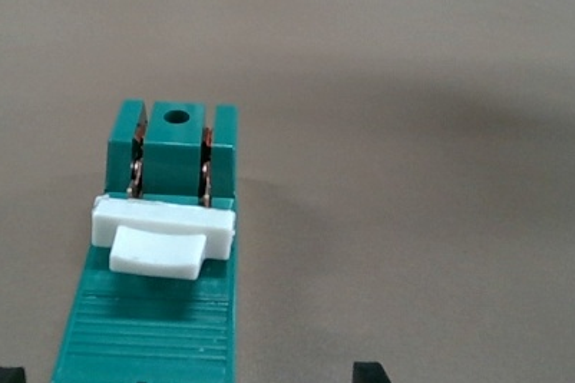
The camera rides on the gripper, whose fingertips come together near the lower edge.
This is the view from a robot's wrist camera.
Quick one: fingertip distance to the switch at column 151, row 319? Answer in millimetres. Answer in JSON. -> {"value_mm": 37}
